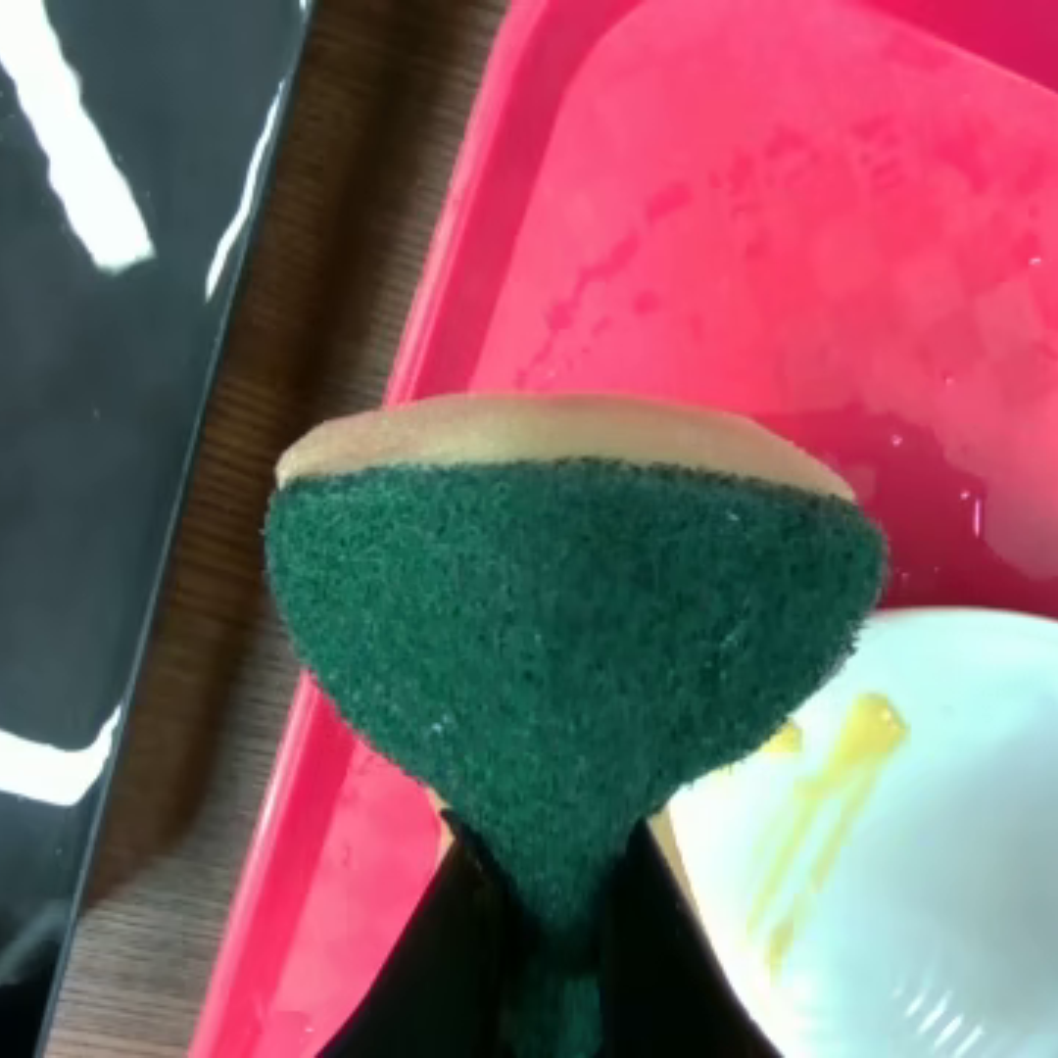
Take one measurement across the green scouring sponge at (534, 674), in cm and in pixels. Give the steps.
Physical size ~ 4.2 cm
Endpoints: (271, 506), (695, 777)
Apparent size = sqrt((695 - 271)**2 + (777 - 506)**2) = 503 px
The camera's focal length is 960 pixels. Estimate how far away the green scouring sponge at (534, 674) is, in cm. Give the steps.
Depth = focal length * physical size / apparent size = 960 * 4.2 / 503 = 8.0 cm
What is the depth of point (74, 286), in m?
0.161
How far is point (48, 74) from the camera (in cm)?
15.2
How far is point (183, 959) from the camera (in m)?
0.201
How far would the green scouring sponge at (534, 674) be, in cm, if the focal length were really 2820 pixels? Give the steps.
Depth = focal length * physical size / apparent size = 2820 * 4.2 / 503 = 23.5 cm
